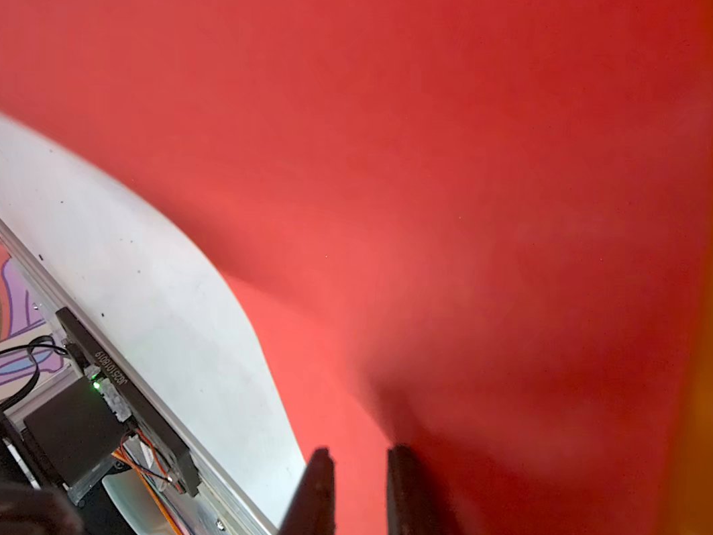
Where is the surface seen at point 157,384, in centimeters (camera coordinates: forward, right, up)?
(30.3, -12.7, -6.8)

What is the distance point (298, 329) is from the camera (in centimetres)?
12.1

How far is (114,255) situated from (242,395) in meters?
0.09

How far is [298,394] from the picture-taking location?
5.61 inches

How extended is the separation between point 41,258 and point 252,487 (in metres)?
0.28

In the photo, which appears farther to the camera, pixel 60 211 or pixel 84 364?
pixel 84 364

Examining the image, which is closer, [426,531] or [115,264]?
[426,531]

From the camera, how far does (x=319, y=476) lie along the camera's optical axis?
8.8cm

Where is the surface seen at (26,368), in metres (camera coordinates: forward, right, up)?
(0.660, -0.459, -0.127)

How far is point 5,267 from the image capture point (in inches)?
23.05

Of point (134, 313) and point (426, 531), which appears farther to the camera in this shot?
point (134, 313)

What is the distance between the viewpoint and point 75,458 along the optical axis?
1.237 feet

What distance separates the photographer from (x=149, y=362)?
0.28m

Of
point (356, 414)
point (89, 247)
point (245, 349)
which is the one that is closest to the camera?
point (356, 414)

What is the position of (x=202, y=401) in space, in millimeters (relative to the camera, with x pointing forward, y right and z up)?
(236, -77, -61)

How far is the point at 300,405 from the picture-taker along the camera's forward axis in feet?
0.48

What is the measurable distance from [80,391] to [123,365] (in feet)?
0.18

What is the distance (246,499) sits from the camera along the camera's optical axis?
280 mm

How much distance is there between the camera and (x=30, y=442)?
1.195 feet

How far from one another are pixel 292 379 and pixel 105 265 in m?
0.15

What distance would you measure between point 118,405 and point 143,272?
228 millimetres

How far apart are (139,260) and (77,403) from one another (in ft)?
0.84

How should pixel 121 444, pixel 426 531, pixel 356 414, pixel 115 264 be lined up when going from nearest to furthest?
pixel 426 531 < pixel 356 414 < pixel 115 264 < pixel 121 444
